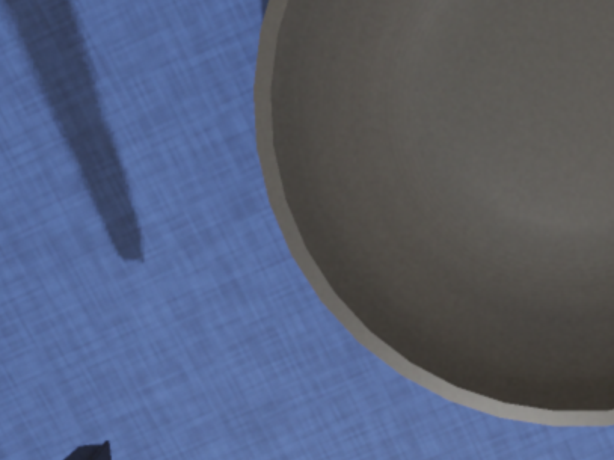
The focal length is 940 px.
**Question:** When you look at this photo, can you tell me which of the two, the surface at x=346, y=308 or the surface at x=174, y=225, is positioned farther away from the camera that took it? Reply in plain English.
**Answer:** It's the surface at x=174, y=225.

**Question:** camera to the surface at x=436, y=222 distance pls
No need to be exact. Reply in plain English.
**Answer:** 7 inches, roughly.

**Question:** How far is the bowl at x=590, y=125 from where the picture was taken? No need to be exact. Reply in plain English.
**Answer:** About 7 inches.

**Question:** What's the camera depth reading for the surface at x=399, y=349? No need to be exact. Reply in plain English.
**Answer:** About 7 inches from the camera.

**Question:** What is the distance between the camera and the surface at x=534, y=68? No need to be exact. Reply in plain English.
**Answer:** 7 inches.

